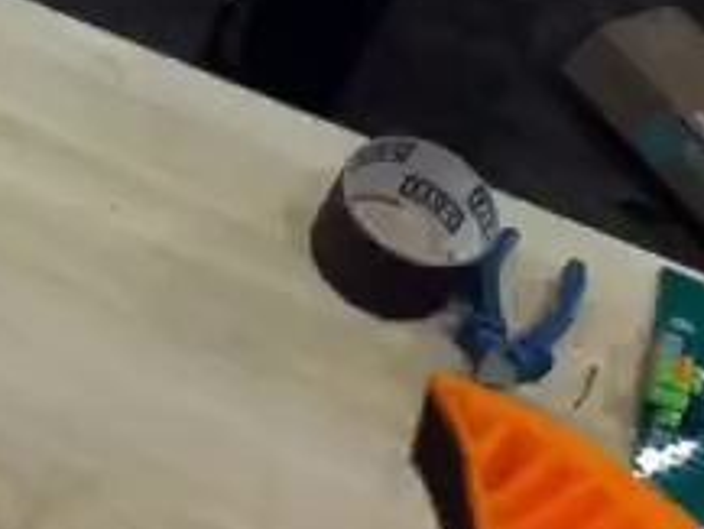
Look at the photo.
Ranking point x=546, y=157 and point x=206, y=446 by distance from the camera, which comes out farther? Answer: point x=546, y=157
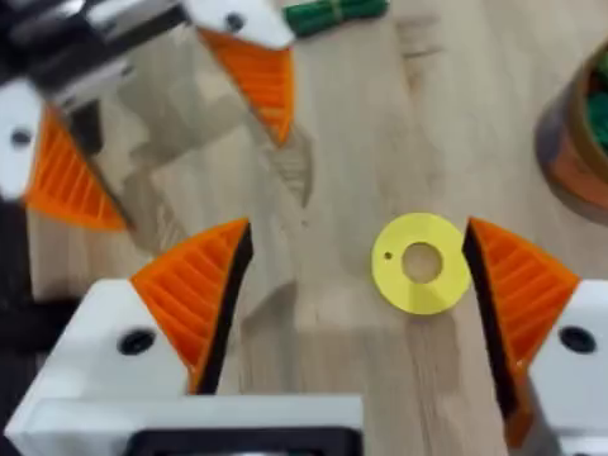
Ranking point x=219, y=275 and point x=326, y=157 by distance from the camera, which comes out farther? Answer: point x=326, y=157
